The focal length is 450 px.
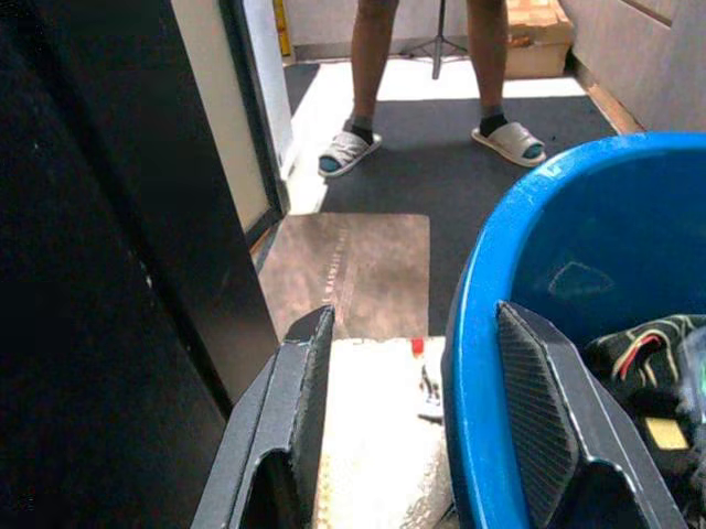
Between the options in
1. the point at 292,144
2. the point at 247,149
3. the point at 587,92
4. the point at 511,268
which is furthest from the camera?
the point at 587,92

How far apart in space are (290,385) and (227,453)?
0.048ft

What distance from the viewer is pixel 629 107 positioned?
1289 mm

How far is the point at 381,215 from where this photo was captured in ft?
3.61

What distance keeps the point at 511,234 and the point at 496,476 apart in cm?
8.5

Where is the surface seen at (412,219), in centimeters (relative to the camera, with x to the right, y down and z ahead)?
(13.5, -11.6, 107.8)

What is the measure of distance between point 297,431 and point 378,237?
0.97 meters

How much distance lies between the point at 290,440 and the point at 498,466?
4.7 cm

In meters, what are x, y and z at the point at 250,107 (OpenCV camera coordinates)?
(-0.218, -0.337, 0.941)

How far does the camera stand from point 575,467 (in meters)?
0.07

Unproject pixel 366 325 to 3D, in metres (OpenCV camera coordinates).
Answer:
(0.021, 0.106, 0.842)

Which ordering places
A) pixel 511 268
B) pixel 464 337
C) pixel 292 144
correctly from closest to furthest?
pixel 464 337
pixel 511 268
pixel 292 144

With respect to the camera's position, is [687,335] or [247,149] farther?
[247,149]

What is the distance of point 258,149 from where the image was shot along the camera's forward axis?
99.5cm

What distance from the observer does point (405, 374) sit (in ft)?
1.89

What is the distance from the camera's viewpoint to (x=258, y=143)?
0.99 metres

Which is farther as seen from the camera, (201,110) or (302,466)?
(201,110)

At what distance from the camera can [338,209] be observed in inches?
44.43

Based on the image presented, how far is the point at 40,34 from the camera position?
0.15 metres

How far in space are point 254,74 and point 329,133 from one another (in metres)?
0.55

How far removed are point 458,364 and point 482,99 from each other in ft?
4.40

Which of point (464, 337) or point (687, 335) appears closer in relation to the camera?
point (464, 337)

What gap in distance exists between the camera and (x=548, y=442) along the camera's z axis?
0.251 feet
